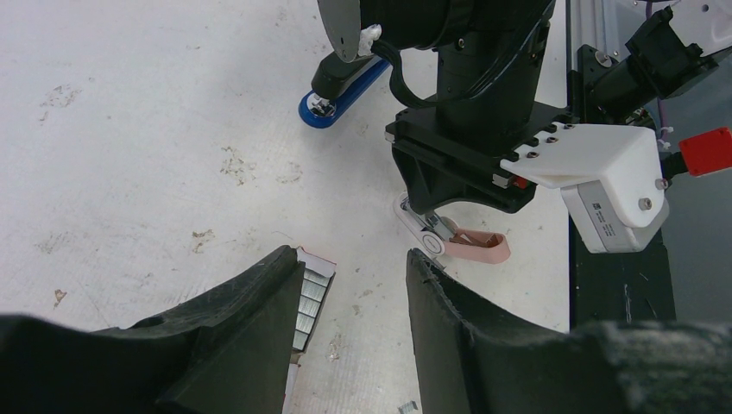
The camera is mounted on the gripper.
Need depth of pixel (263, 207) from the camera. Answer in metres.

0.314 meters.

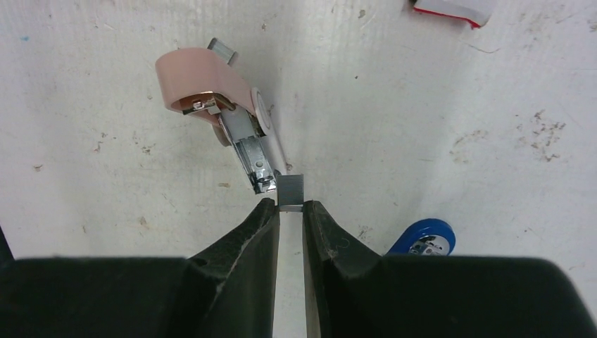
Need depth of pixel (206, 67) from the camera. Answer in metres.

0.102 meters.

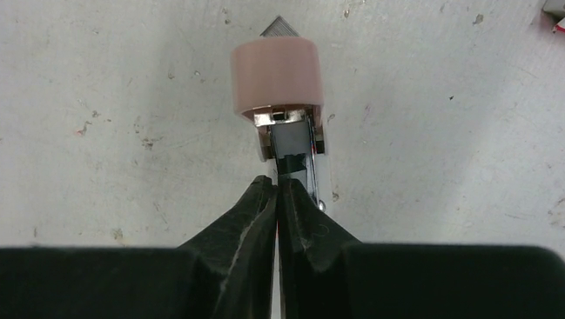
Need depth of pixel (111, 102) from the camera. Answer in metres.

0.160 meters.

